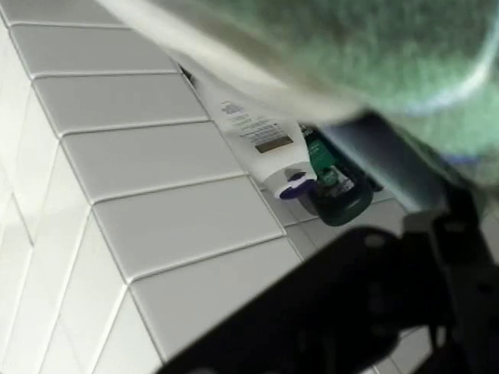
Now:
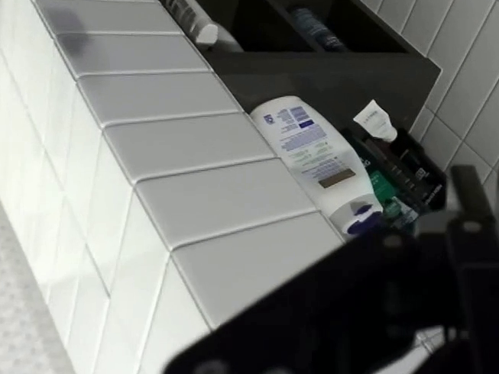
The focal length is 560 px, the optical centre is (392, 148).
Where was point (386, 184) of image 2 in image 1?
[325, 153]
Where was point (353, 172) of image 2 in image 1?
[291, 140]
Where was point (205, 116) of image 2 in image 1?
[142, 74]
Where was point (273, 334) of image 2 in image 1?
on the gripper
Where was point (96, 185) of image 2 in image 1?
[24, 136]
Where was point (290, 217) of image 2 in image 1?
[218, 180]
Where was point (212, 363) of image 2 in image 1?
on the gripper
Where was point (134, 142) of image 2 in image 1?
[65, 95]
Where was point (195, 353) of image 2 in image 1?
on the gripper
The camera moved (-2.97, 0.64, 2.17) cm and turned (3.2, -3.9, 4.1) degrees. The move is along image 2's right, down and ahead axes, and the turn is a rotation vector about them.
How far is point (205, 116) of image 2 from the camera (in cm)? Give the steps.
Match in image 1: (142, 74)
Lens distortion: small
Without the rotation = (142, 74) rotated by (-3.2, 3.9, -4.1) degrees = (184, 123)
Shift in x = 184 − 205 = -21 px
Pixels from centre = 184 − 392 = -208 px
Depth = (focal length × move right − pixels from centre × move ahead) ÷ shift = (560 × (-2.97) − (-208) × 2.17) ÷ (-21) = (-1663.2 − (-451.36)) ÷ (-21) = -1211.84 ÷ (-21) = 57.7 cm
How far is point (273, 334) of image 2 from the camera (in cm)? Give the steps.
Match in image 1: it moves with the camera, so can't triangulate
Depth ≈ 9.2 cm
